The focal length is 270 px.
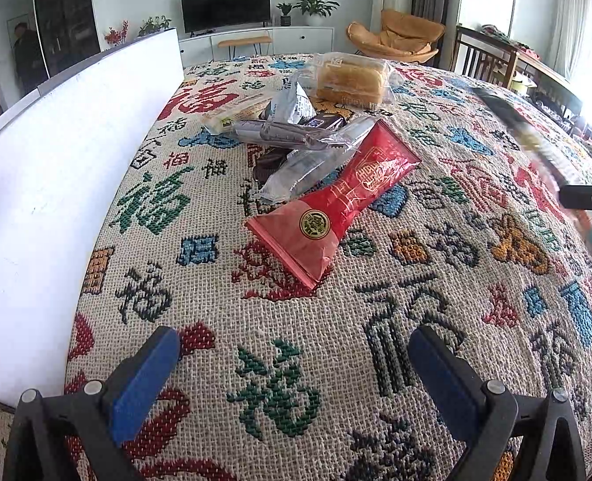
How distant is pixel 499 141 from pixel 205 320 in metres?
0.372

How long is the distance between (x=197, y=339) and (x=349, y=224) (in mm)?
92

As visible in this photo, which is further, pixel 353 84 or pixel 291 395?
pixel 353 84

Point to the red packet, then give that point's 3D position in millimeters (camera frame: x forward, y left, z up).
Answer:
(335, 208), at (132, -19, 16)

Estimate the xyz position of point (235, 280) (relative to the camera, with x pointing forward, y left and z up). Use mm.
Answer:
(130, 30, -20)

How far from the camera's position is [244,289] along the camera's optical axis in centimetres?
12.6

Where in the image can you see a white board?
[47,159]

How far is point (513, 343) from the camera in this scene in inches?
3.98

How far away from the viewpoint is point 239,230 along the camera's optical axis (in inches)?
5.94

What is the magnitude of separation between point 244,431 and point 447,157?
9.99 inches

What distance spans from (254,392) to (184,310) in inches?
2.01

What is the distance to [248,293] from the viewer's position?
12.5 centimetres

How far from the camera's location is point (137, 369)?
70 mm

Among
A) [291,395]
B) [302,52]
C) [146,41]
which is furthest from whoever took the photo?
[302,52]

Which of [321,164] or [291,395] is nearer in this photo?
[291,395]

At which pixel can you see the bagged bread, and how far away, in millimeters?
(350, 78), 245 millimeters

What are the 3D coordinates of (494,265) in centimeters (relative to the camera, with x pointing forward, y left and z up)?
(13.3, -12.1, -1.4)

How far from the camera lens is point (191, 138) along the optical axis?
22.5 cm

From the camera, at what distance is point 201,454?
0.076m

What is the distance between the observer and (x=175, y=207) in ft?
0.541
